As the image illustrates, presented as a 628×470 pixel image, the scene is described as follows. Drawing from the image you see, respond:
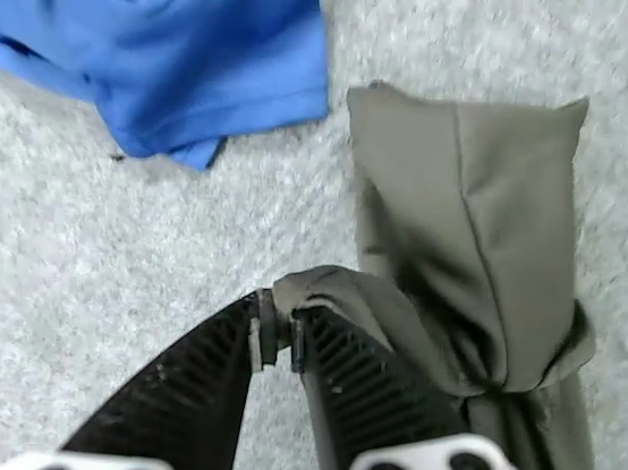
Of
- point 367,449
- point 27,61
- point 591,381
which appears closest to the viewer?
point 367,449

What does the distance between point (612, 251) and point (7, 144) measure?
30.1 centimetres

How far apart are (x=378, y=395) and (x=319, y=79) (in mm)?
170

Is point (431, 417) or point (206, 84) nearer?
point (431, 417)

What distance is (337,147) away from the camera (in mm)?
249

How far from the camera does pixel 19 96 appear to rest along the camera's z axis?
23.8 centimetres

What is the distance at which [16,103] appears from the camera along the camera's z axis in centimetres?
23.8

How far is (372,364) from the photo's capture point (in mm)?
103

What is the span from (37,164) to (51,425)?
0.134 m

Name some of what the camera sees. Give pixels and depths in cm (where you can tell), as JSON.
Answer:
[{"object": "crumpled blue shirt", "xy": [167, 34], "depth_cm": 19.0}, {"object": "olive shirt", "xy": [461, 238]}]

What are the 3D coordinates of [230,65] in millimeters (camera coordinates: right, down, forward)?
(-36, -74, 222)

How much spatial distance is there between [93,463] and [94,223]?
0.194 meters

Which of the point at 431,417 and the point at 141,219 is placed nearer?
the point at 431,417

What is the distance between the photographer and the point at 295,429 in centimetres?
27.2

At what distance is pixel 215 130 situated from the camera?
0.235 meters

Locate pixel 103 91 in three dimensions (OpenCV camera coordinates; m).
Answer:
(-0.084, -0.058, 0.204)

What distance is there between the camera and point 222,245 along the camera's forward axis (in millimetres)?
253

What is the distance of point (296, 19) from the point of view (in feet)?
0.724
